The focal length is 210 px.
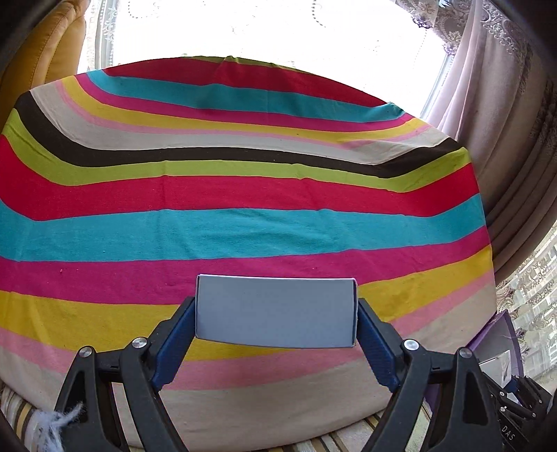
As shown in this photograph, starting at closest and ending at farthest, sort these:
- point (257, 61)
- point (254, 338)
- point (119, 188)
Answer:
point (254, 338), point (119, 188), point (257, 61)

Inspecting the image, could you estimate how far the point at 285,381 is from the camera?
132 mm

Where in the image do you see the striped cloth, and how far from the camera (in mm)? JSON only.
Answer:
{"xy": [244, 195], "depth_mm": 251}

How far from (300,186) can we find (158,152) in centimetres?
22.8

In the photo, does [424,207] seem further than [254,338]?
Yes

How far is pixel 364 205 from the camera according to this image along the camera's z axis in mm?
298

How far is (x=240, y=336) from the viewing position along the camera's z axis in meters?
0.085

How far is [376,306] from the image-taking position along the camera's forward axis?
0.188 metres

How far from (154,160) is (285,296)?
29.0cm

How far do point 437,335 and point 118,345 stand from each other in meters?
0.314

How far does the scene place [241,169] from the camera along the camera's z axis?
287mm

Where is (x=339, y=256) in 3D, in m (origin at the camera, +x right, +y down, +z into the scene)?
(0.068, 0.017, 0.219)

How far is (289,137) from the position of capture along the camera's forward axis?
0.402 m

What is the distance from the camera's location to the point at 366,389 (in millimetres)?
134

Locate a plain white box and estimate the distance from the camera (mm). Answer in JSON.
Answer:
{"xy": [276, 310], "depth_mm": 90}

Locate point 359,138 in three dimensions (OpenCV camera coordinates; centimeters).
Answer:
(20.4, -24.8, 44.8)

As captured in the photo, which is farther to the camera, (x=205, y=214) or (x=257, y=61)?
(x=257, y=61)

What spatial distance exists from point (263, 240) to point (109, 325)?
0.537 feet

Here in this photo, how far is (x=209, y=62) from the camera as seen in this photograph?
347mm
